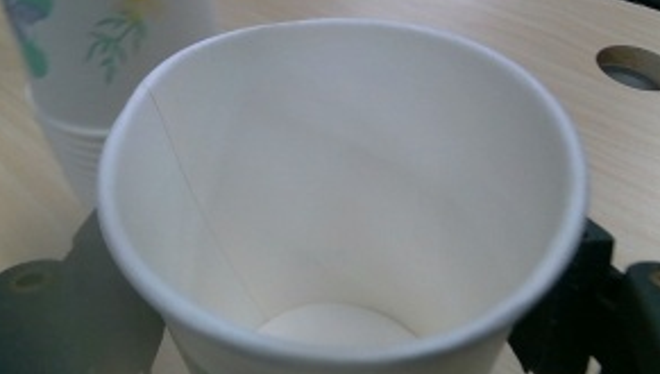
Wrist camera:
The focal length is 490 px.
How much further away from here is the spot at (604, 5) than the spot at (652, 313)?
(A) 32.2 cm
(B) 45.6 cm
A
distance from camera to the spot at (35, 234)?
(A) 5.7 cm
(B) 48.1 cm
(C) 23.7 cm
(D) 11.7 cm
C
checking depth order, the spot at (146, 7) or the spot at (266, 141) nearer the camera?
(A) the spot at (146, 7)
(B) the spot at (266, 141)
B
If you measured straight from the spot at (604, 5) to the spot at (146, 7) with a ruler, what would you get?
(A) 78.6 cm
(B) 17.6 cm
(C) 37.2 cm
C
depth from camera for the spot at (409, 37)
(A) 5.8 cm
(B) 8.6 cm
B
